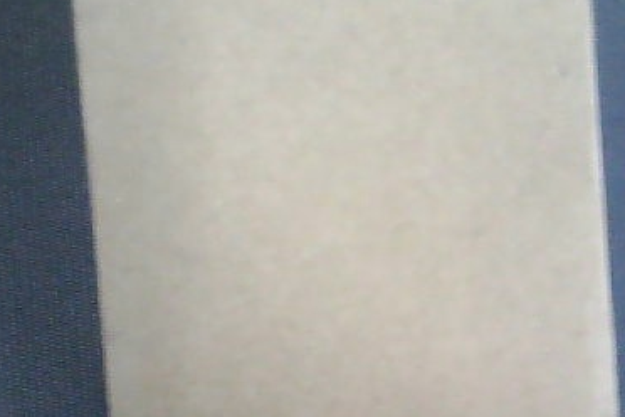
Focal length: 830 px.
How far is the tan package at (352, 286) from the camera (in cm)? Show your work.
Physical size ≈ 4.6 cm
Edges: (102, 303), (605, 270)
Size in the image = √((605 − 102)² + (303 − 270)²) = 504 px
Depth = focal length × physical size / size in the image = 830 × 4.6 / 504 = 7.6 cm
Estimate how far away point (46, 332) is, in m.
0.294
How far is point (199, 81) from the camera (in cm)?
7.7
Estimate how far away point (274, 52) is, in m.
0.077
